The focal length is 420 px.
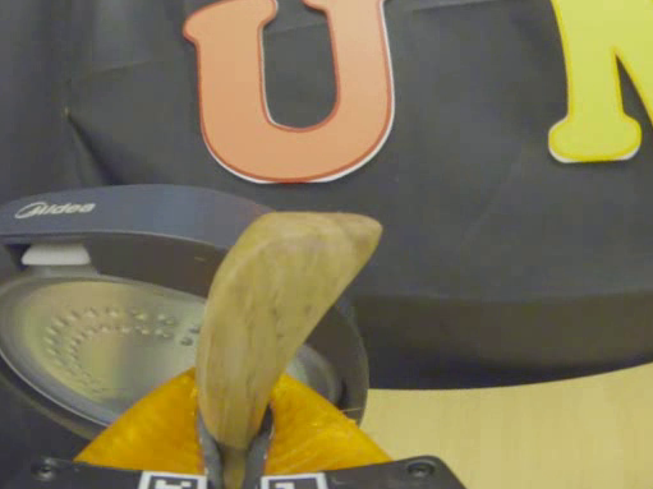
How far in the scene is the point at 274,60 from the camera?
54.1 cm

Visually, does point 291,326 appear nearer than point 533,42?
Yes

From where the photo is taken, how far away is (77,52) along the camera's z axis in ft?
2.152

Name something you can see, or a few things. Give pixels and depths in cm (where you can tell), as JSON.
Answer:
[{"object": "raised lid", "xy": [107, 327]}, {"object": "spoon", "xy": [271, 314], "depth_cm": 9.5}]

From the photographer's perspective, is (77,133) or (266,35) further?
(77,133)

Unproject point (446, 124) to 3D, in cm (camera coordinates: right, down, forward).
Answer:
(15.3, -16.0, 48.2)

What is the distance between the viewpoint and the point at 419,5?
1.466ft

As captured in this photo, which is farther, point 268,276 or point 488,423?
point 488,423

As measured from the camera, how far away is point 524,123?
444 millimetres

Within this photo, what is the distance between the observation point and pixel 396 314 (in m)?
0.583

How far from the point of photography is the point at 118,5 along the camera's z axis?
1.997ft

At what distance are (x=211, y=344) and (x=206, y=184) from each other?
1.894 feet

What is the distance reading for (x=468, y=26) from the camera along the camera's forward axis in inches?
17.03

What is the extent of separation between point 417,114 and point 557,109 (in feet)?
0.593

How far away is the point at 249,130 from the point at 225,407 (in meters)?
0.544

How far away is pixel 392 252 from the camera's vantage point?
55.1cm

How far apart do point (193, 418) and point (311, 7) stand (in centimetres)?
58.2

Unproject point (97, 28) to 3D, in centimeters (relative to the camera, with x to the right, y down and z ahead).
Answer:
(-42.3, -48.1, 62.7)
